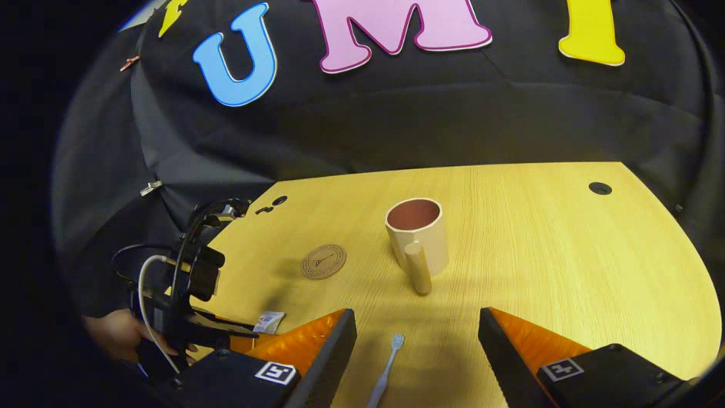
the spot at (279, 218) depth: 25.3 in
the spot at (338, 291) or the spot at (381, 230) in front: The spot at (338, 291)
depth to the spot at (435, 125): 20.2 in
